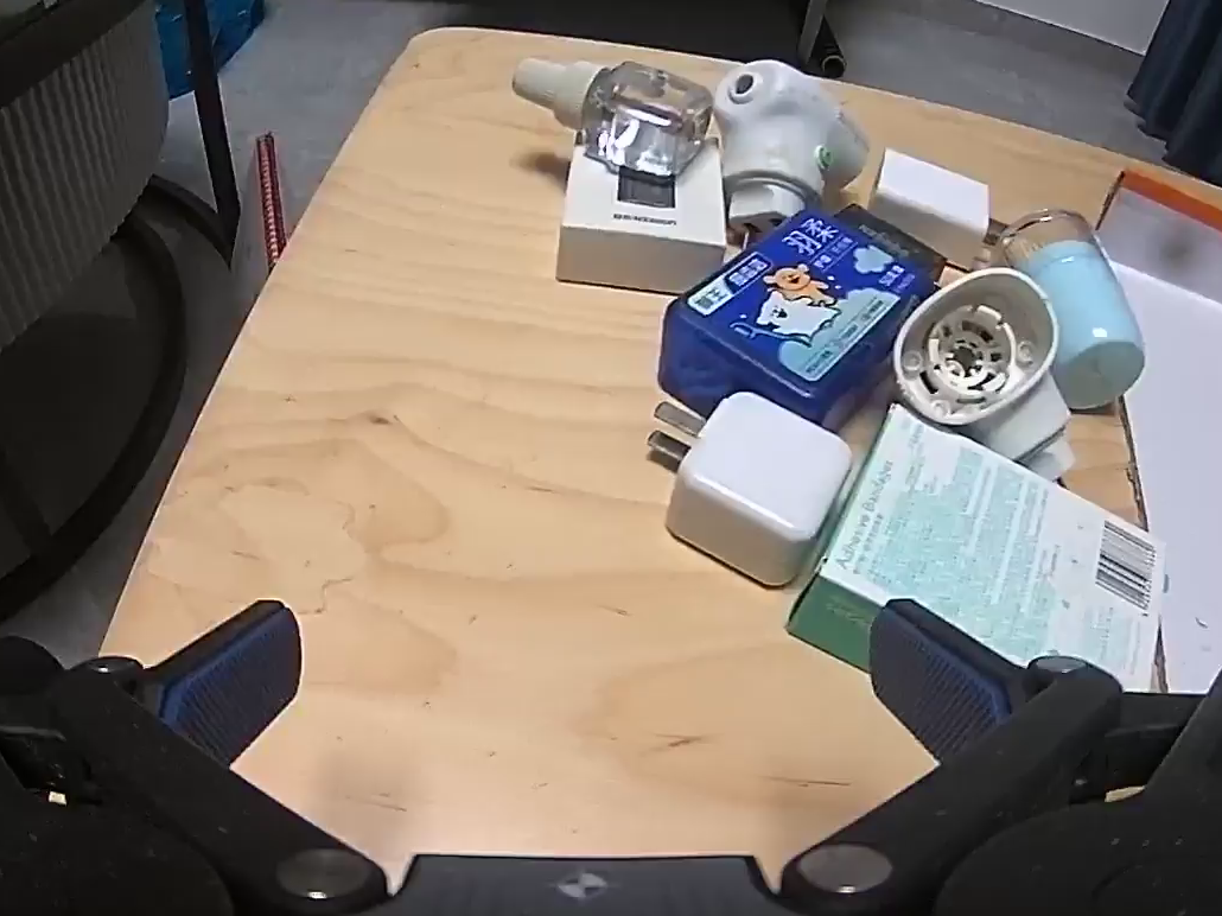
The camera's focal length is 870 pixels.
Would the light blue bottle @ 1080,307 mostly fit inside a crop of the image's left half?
no

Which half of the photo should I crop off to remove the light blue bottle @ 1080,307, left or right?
right

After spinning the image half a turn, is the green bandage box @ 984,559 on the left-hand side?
yes

